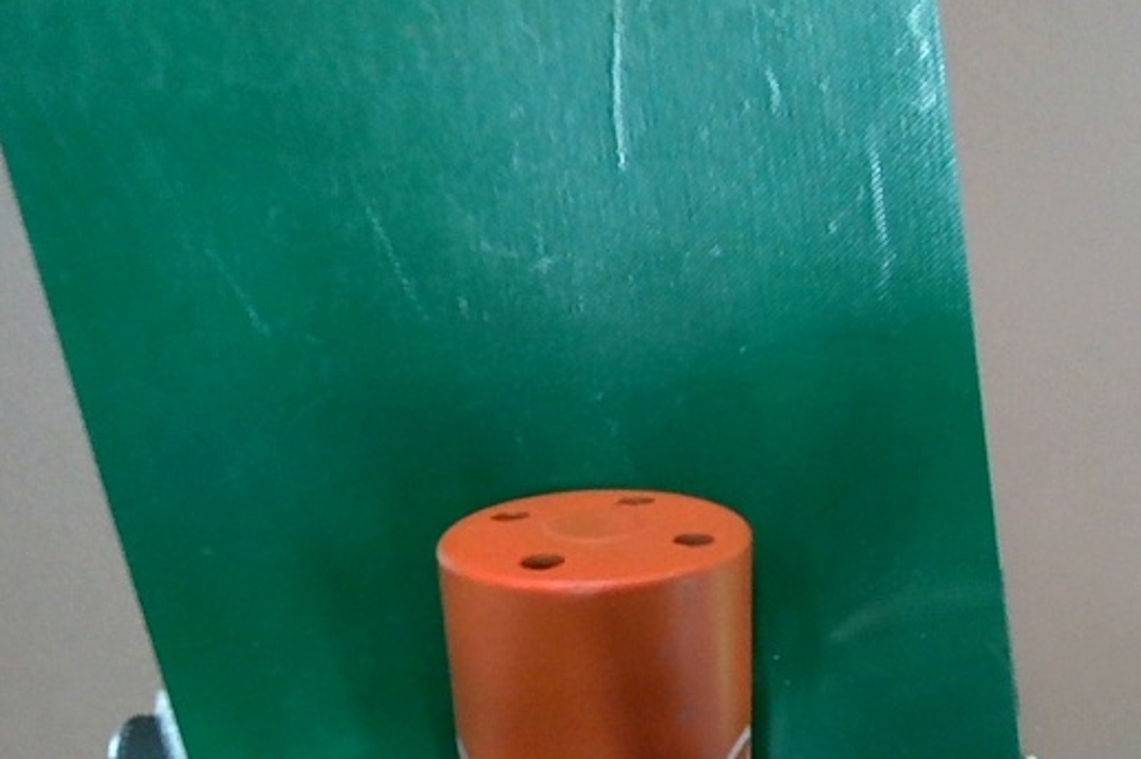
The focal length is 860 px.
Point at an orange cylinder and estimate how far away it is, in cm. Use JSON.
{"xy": [599, 607], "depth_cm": 11.0}
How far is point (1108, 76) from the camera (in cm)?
22.7
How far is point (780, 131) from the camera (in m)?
0.141
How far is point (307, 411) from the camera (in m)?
0.137
